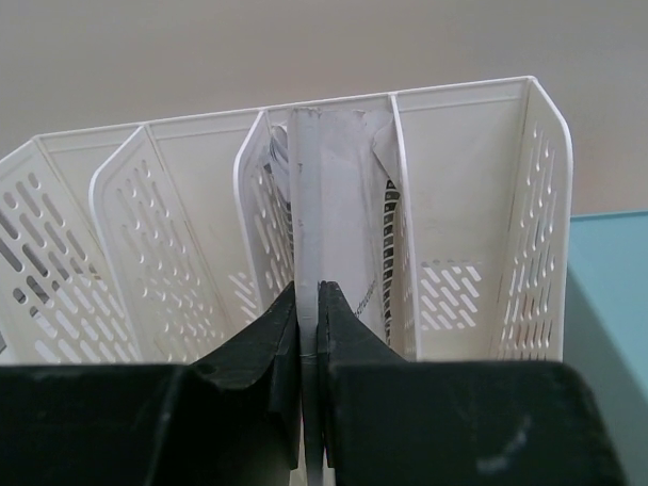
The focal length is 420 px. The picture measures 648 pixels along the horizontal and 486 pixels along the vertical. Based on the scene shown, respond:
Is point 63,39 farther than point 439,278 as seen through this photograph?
Yes

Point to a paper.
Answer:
(336,195)

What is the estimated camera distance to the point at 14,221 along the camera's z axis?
0.264 meters

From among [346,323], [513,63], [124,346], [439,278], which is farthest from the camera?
[513,63]

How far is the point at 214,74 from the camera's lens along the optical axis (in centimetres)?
42.5

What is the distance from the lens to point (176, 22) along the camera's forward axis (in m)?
0.397

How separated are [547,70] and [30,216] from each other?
44.1cm

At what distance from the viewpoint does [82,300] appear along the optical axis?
0.311 metres

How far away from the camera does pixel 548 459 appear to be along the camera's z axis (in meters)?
0.029

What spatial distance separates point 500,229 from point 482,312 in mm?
69

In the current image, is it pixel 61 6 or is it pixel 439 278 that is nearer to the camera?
pixel 439 278

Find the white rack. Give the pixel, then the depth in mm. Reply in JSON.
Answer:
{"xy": [485, 206], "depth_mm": 278}

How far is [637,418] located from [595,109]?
0.310m

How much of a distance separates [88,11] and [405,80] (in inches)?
12.33

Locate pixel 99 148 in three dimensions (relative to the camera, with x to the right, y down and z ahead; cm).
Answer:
(-15.0, -6.3, 27.9)

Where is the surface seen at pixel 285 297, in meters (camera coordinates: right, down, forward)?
(-0.011, 0.016, 0.122)

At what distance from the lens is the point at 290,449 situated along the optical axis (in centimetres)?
8.7

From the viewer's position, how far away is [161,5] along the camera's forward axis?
38.9 cm

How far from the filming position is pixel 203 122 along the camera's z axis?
0.868 ft
